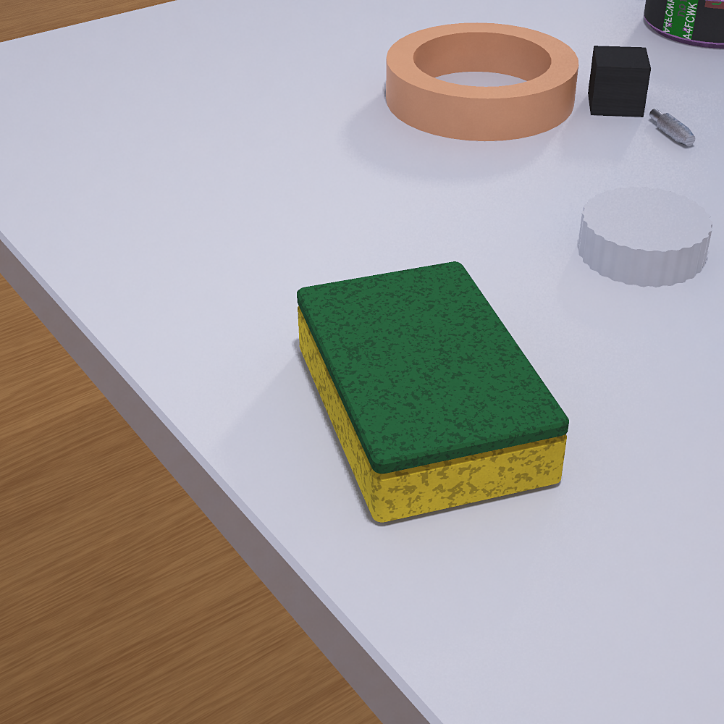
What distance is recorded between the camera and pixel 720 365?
0.437 m

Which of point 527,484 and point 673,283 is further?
point 673,283

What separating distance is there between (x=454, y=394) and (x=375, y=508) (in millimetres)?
47

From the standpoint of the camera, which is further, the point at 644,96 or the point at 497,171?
the point at 644,96

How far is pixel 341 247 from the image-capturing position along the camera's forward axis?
1.667 feet

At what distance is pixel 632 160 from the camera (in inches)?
22.54

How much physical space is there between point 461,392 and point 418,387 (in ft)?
0.049

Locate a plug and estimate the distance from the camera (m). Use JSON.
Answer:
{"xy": [672, 127], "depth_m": 0.585}

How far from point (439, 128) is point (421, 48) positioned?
6.9 cm

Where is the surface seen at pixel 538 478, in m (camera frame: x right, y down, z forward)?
(0.059, 0.039, 0.378)

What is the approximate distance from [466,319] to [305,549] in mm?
108

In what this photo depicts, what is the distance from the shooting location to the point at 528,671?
0.324 metres

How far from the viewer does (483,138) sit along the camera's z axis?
0.590m

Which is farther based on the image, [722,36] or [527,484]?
[722,36]

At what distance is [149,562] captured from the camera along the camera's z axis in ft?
4.454

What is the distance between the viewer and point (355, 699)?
1.201m

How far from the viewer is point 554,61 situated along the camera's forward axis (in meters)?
0.613

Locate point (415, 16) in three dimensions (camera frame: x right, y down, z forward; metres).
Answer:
(0.035, -0.226, 0.734)
